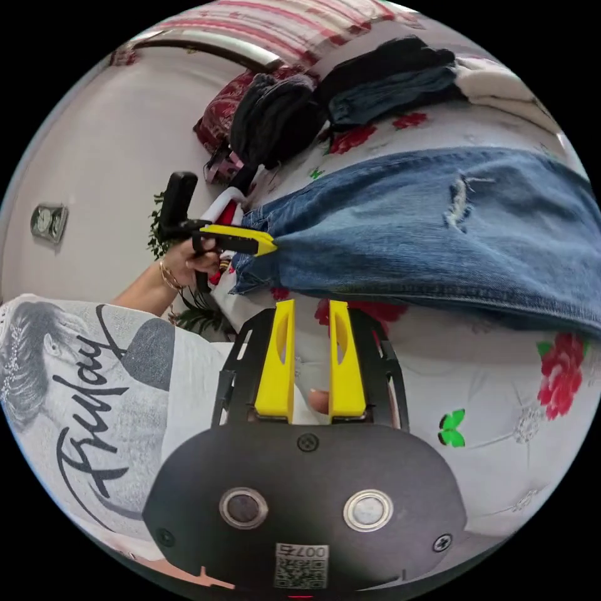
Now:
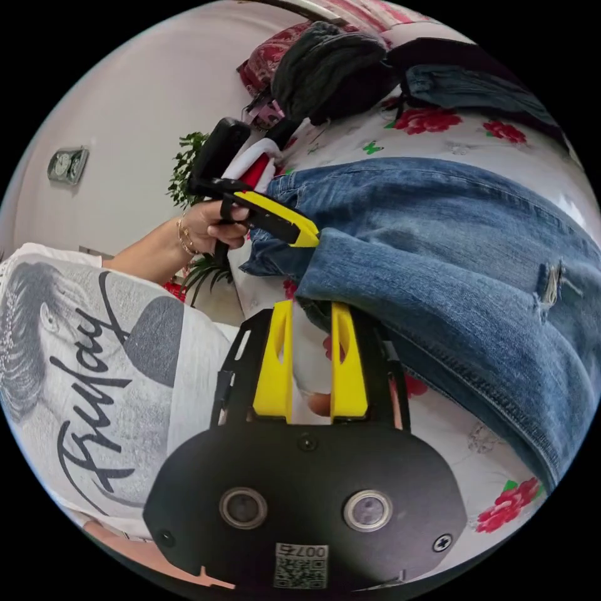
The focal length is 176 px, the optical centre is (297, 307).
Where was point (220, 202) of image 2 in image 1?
moved
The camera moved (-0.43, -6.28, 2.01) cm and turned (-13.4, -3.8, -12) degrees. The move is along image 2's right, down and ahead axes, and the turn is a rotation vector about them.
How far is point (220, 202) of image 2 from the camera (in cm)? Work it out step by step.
In image 1: it moved, so can't triangulate
Depth ≈ 16.4 cm
